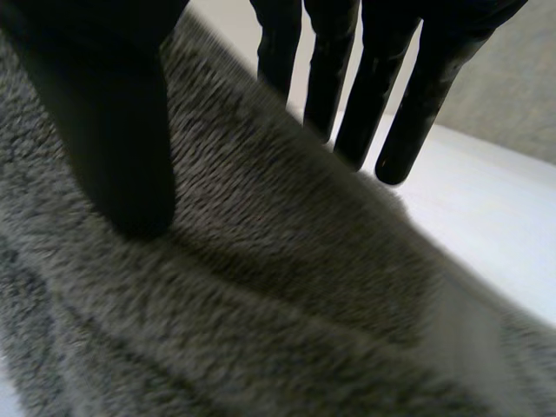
the spot at pixel (x=506, y=135)/the spot at pixel (x=500, y=160) farther from lens = The spot at pixel (x=506, y=135).
measured depth of the spot at pixel (x=529, y=98) = 571 millimeters.
depth to the spot at pixel (x=552, y=152) = 544 millimeters.
the spot at pixel (x=500, y=166) depth (from camera) = 496 millimeters.
camera-to-spot at pixel (x=507, y=135) distance = 606 millimeters.
the spot at pixel (x=552, y=116) depth (from camera) = 541 millimeters.
real distance the spot at pixel (x=552, y=152) to the spot at pixel (x=506, y=135) = 81 millimeters.
